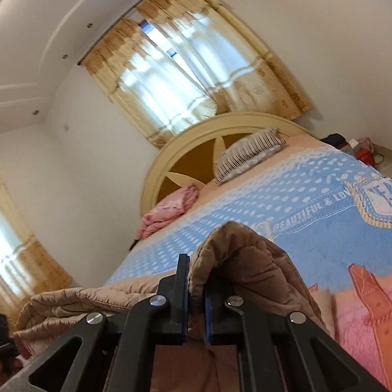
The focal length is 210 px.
Query: Tell me the distance from the viewpoint to the point at (116, 39).
Result: Approx. 1.62 m.
Query: Estimate the distance that separates the point at (147, 42) and the jacket located at (241, 253).
Result: Approx. 2.26 m.
Query: what is distance of the point at (301, 141) to the camera
Result: Approx. 1.31 m.
Query: What's the camera depth reading for the jacket located at (241, 253)?
Result: Approx. 0.10 m.
Query: Estimate how far from the lens the point at (133, 103) is.
Result: Approx. 1.92 m.
Query: Has the point at (77, 280) got more than 3.8 m of space between it and the camera? Return a boolean.
Result: False
Query: Report the depth value at the point at (307, 90).
Result: Approx. 1.47 m.
